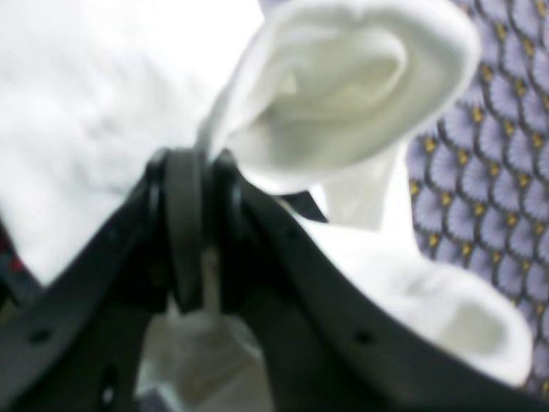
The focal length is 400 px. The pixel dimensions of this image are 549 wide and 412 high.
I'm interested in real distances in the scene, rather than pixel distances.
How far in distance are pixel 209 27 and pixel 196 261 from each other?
13.1 centimetres

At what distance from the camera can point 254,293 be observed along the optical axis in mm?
89

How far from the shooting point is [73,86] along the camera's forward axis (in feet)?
0.504

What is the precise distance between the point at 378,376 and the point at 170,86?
0.148m

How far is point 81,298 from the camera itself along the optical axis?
0.206 feet

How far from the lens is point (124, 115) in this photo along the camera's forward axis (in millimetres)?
157

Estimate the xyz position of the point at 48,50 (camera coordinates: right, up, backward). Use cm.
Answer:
(-9.2, 6.4, -14.7)

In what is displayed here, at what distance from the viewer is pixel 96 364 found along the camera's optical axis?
6.2 cm

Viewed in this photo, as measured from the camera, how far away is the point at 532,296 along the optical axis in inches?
12.36

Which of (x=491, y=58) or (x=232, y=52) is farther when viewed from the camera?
(x=491, y=58)

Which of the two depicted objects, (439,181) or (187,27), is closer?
(187,27)

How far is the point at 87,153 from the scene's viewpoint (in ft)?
0.498

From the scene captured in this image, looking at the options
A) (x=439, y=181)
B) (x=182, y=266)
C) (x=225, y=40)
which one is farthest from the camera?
(x=439, y=181)

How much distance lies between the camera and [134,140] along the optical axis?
15.7cm

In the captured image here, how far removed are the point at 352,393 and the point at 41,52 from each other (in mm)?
163

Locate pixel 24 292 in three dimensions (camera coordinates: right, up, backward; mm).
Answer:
(-109, -38, -158)

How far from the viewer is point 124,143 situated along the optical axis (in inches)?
6.11

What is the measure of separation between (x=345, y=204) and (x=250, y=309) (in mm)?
106

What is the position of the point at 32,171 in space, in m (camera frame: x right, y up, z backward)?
(-0.100, 0.014, -0.149)

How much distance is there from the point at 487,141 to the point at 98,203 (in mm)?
240

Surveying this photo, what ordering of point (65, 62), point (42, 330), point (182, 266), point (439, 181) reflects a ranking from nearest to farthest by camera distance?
point (42, 330)
point (182, 266)
point (65, 62)
point (439, 181)

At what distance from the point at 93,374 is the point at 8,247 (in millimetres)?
124
